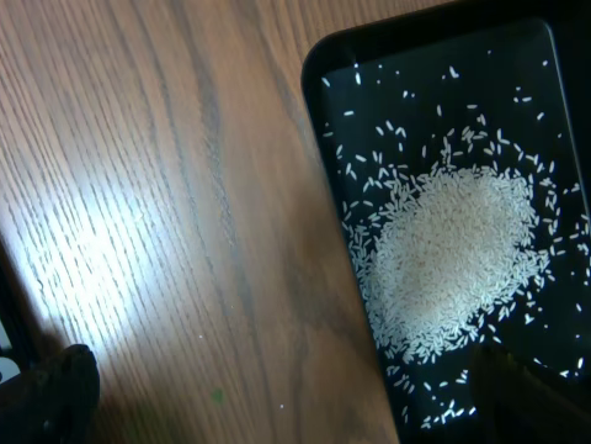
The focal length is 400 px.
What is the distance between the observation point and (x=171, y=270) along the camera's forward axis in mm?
247

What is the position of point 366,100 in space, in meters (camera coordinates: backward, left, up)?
(-0.249, -0.043, 0.075)

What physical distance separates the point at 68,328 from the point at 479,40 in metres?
0.31

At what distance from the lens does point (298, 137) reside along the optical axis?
0.25 m

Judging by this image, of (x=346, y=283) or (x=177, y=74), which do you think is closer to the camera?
(x=177, y=74)

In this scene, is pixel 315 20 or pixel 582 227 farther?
pixel 582 227

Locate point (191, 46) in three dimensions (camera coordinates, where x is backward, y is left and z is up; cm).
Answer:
(-23.6, 6.2, 10.5)

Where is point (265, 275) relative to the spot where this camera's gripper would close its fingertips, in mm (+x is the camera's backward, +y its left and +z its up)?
(-159, 15, 0)

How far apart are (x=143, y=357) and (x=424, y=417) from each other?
0.19m

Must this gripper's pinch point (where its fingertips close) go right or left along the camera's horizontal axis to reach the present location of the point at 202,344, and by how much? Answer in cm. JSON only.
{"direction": "left", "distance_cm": 5.5}

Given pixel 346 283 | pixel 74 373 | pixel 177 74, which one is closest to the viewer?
pixel 74 373

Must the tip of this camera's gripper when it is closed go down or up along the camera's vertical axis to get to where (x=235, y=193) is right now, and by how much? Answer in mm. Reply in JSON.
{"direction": "up", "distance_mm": 52}

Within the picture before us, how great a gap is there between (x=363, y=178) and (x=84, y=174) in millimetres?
171

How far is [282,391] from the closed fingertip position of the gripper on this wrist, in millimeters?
185

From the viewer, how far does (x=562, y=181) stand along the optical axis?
271 mm

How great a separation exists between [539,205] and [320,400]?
19.5 centimetres

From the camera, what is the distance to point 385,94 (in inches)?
9.84

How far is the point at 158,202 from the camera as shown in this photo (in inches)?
9.51

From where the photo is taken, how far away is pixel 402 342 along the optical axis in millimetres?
267

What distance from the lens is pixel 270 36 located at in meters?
0.24

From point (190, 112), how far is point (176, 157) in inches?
1.10

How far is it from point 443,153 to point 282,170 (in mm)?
104

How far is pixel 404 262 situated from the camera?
262 mm

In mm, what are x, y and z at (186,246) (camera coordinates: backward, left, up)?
(-246, 68, -15)

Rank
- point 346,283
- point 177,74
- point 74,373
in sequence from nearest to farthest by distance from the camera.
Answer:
point 74,373
point 177,74
point 346,283

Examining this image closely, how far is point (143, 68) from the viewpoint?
0.766ft

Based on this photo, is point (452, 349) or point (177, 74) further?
point (452, 349)
